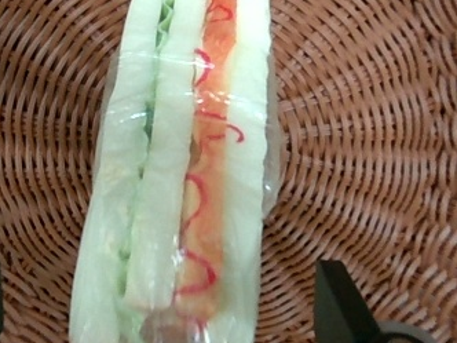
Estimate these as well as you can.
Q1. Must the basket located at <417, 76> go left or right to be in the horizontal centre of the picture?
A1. Left

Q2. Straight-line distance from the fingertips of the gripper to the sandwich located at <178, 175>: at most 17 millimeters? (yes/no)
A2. No

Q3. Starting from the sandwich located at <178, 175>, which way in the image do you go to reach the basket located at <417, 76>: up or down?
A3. Up

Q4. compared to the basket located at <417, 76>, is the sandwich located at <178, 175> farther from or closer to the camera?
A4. Closer

